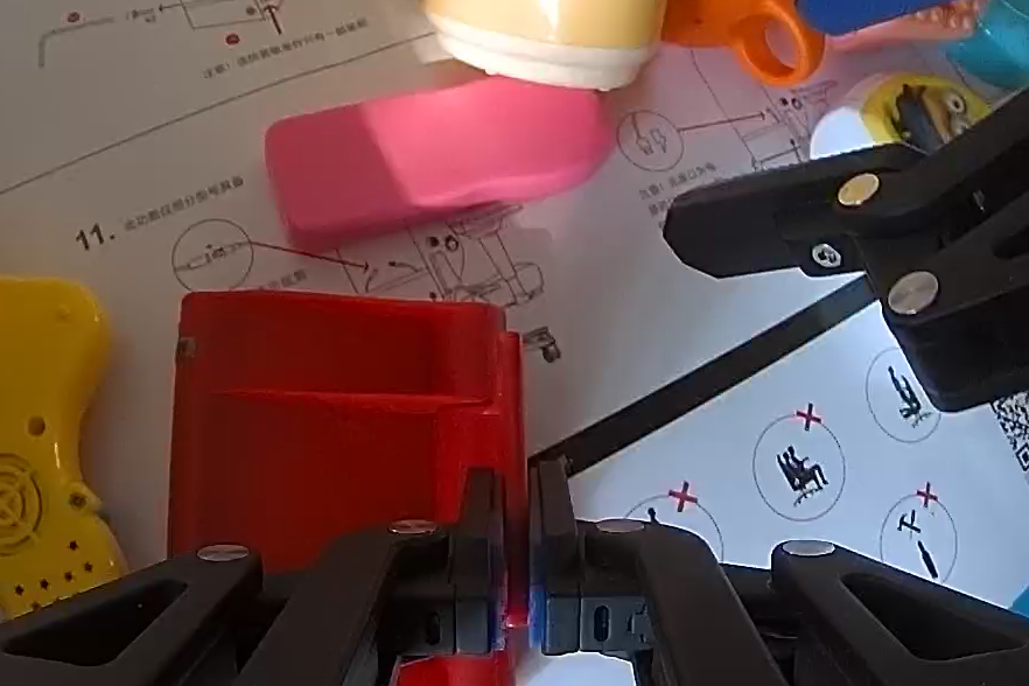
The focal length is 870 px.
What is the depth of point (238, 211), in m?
0.224
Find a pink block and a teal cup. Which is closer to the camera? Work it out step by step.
Pink block: pixel (436, 161), depth ≈ 22.2 cm
Teal cup: pixel (1014, 32), depth ≈ 29.2 cm
Comparison: 22.2 < 29.2
Answer: pink block
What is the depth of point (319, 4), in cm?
25.3
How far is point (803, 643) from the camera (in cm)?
8.1
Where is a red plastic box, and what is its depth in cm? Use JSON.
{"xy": [338, 411], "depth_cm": 16.7}
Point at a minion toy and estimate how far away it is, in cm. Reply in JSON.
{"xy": [910, 104], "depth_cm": 24.2}
